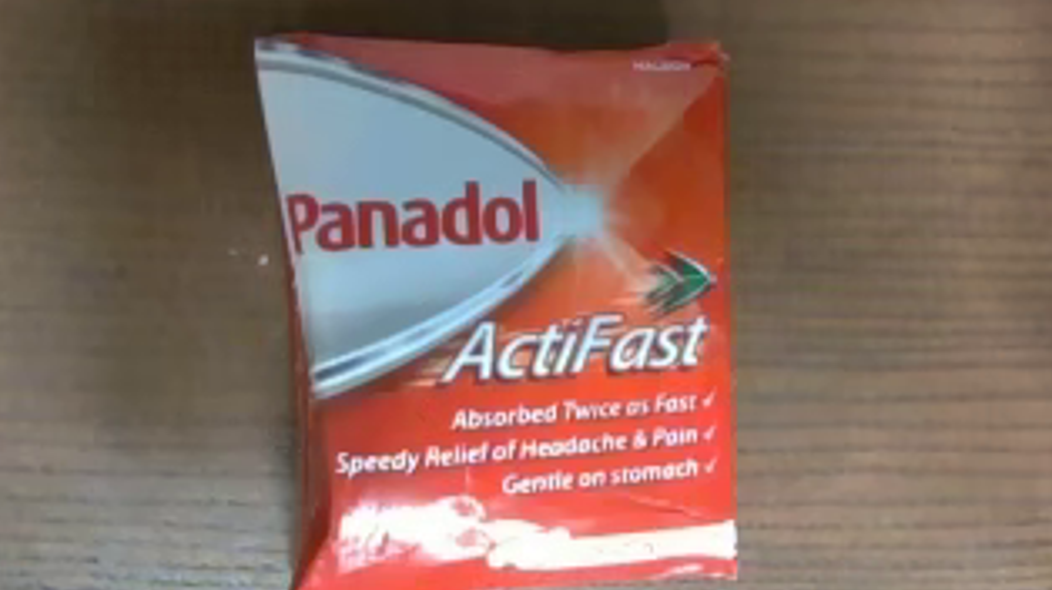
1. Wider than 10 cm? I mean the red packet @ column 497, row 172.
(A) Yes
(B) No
(B) No
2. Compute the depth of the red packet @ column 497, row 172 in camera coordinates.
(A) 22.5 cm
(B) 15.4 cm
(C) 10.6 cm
(B) 15.4 cm
